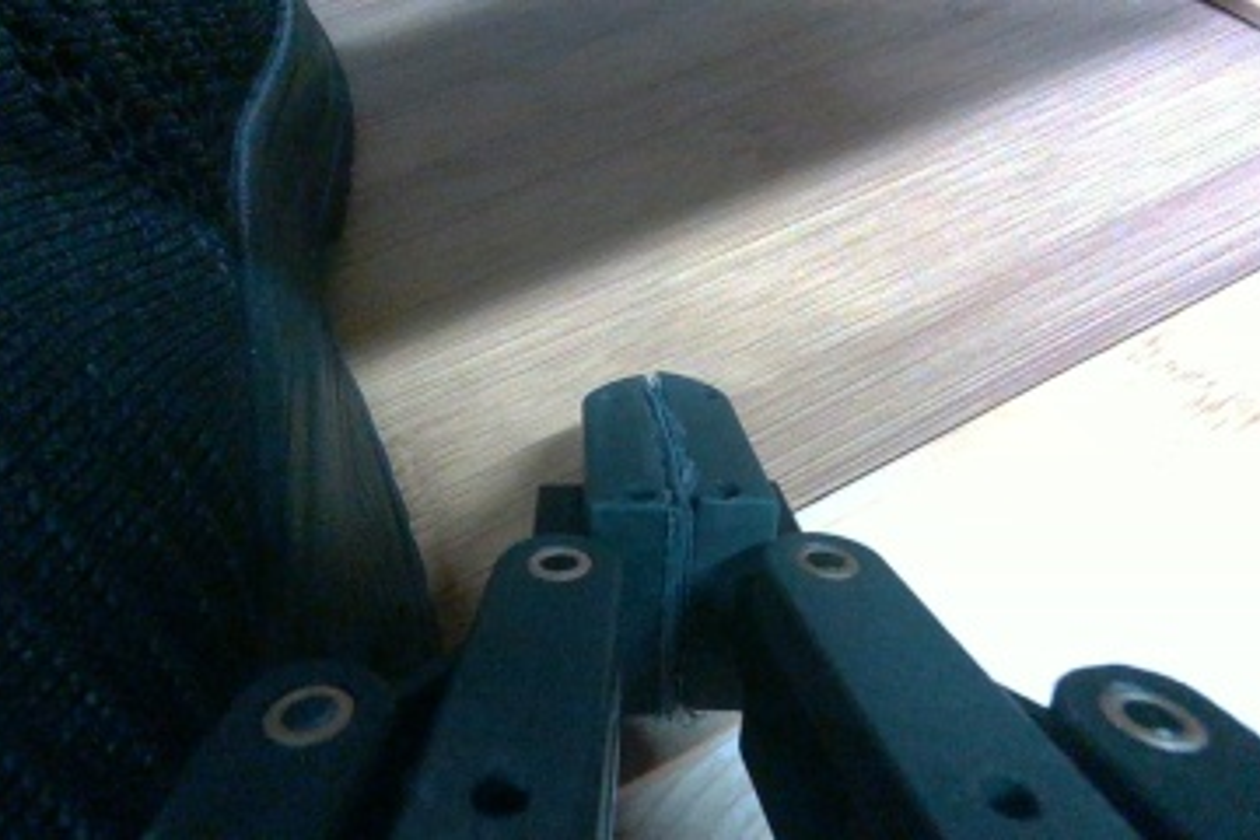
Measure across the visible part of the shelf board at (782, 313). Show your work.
Real size: about 14.3 cm
Edges: (337, 313), (1170, 313)
Size in pixels = 1170 - 337 = 833 px
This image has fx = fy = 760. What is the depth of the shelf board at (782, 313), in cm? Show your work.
Depth = focal length * real size / size in pixels = 760 * 14.3 / 833 = 13.0 cm
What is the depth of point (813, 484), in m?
0.11
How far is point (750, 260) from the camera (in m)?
0.14
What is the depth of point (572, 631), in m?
0.06
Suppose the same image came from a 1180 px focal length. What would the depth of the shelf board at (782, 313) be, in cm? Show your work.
Depth = focal length * real size / size in pixels = 1180 * 14.3 / 833 = 20.3 cm
